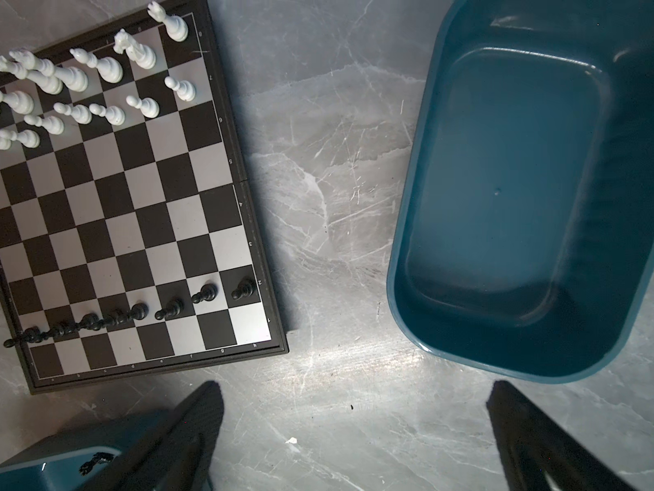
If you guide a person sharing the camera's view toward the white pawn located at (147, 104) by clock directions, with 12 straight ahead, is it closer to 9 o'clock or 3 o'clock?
9 o'clock

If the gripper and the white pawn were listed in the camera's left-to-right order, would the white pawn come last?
No

